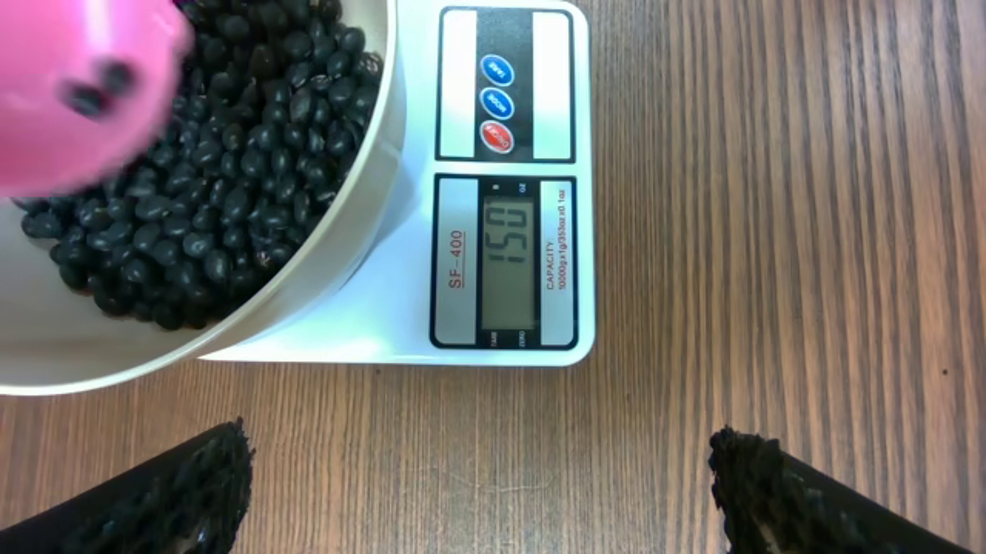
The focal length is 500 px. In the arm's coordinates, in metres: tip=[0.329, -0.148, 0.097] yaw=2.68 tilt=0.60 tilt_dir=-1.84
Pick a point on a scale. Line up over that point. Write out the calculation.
Scale: pixel (467, 293)
Going straight down, the gripper lands at: (527, 398)
Offset right in the picture ~ -0.021 m
Offset up in the picture ~ 0.041 m
Picture right, in the arm's axes = (cos(yaw), sin(yaw)) = (cos(2.68), sin(2.68)) = (-0.895, 0.445)
Picture up, in the arm's axes = (-sin(yaw), cos(yaw)) = (-0.445, -0.895)
Move = offset right * picture right + offset up * picture up = -0.021 * (-0.895, 0.445) + 0.041 * (-0.445, -0.895) = (0.001, -0.046) m
Target = tip + move = (0.329, -0.148) + (0.001, -0.046) = (0.330, -0.194) m
Length of the move = sqrt(0.001**2 + (-0.046)**2) = 0.046 m
Lined up already (within 0.02 m)? 0.046 >= 0.02, so no
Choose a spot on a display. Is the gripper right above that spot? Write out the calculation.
Display: pixel (509, 210)
Going straight down, the gripper lands at: (527, 398)
Offset right in the picture ~ -0.006 m
Offset up in the picture ~ 0.074 m
Picture right, in the arm's axes = (cos(yaw), sin(yaw)) = (cos(2.68), sin(2.68)) = (-0.895, 0.445)
Picture up, in the arm's axes = (-sin(yaw), cos(yaw)) = (-0.445, -0.895)
Move = offset right * picture right + offset up * picture up = -0.006 * (-0.895, 0.445) + 0.074 * (-0.445, -0.895) = (-0.028, -0.069) m
Target = tip + move = (0.329, -0.148) + (-0.028, -0.069) = (0.301, -0.217) m
Length of the move = sqrt((-0.028)**2 + (-0.069)**2) = 0.074 m
Lined up (within 0.02 m)? 0.074 >= 0.02, so no
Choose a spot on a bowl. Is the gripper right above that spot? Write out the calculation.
Bowl: pixel (73, 351)
Going straight down, the gripper lands at: (527, 398)
Offset right in the picture ~ -0.125 m
Offset up in the picture ~ 0.018 m
Picture right, in the arm's axes = (cos(yaw), sin(yaw)) = (cos(2.68), sin(2.68)) = (-0.895, 0.445)
Picture up, in the arm's axes = (-sin(yaw), cos(yaw)) = (-0.445, -0.895)
Move = offset right * picture right + offset up * picture up = -0.125 * (-0.895, 0.445) + 0.018 * (-0.445, -0.895) = (0.104, -0.072) m
Target = tip + move = (0.329, -0.148) + (0.104, -0.072) = (0.433, -0.220) m
Length of the move = sqrt(0.104**2 + (-0.072)**2) = 0.126 m
Lined up (within 0.02 m)? 0.126 >= 0.02, so no
